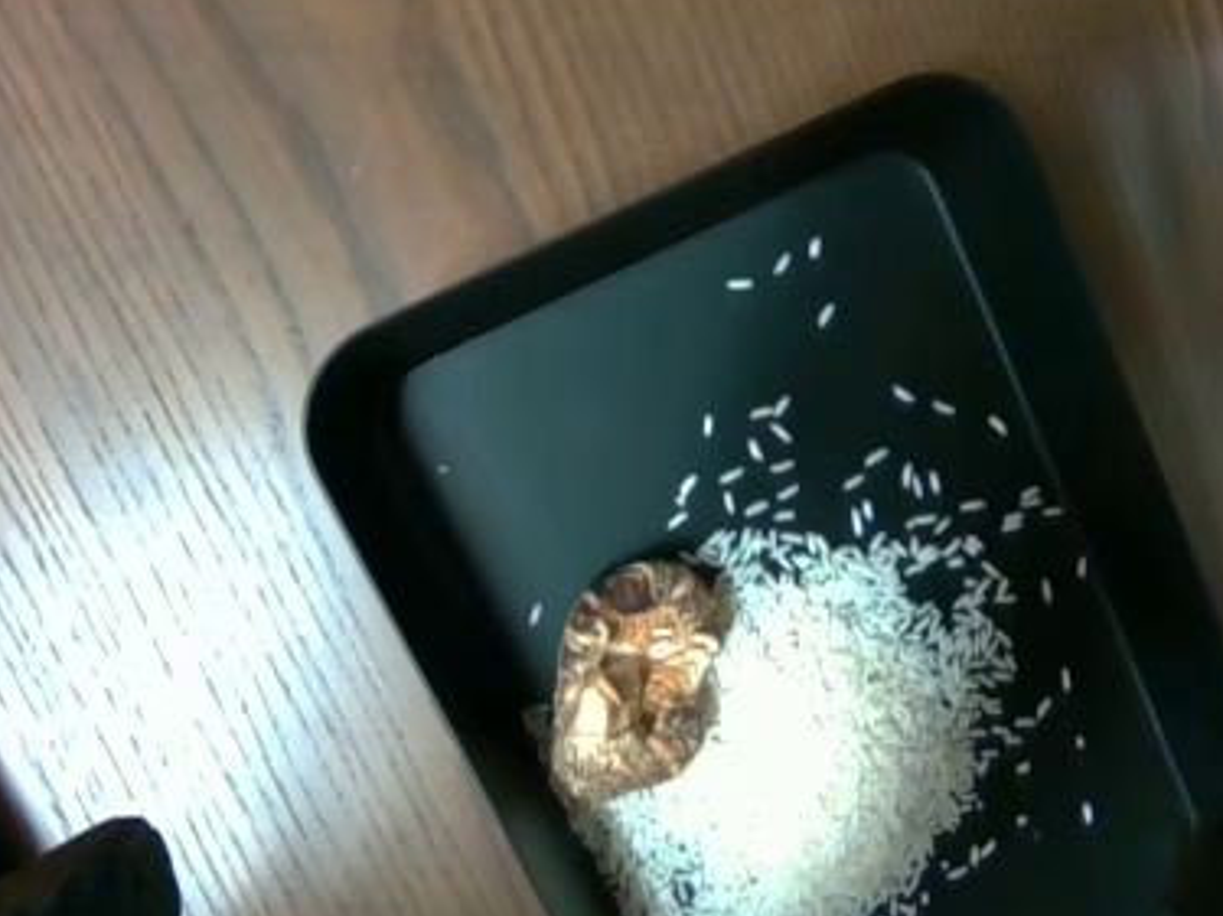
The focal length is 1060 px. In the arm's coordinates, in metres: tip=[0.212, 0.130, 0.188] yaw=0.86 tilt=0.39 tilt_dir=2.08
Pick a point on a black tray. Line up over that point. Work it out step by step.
Black tray: pixel (513, 405)
Going straight down, the gripper lands at: (570, 552)
Offset right in the image ≈ -0.015 m
Offset up in the image ≈ 0.039 m
Image right, in the arm's axes = (cos(yaw), sin(yaw)) = (cos(0.86), sin(0.86)) = (0.652, 0.758)
Image up, in the arm's axes = (-sin(yaw), cos(yaw)) = (-0.758, 0.652)
Move = offset right × image right + offset up × image up = -0.015 × (0.652, 0.758) + 0.039 × (-0.758, 0.652) = (-0.039, 0.014) m
Goal = tip + move = (0.212, 0.130) + (-0.039, 0.014) = (0.173, 0.144) m
Distance to move = √((-0.039)² + 0.014²) = 0.041 m
Lined up before the move (within 0.02 m)? 0.041 ≥ 0.02, so no
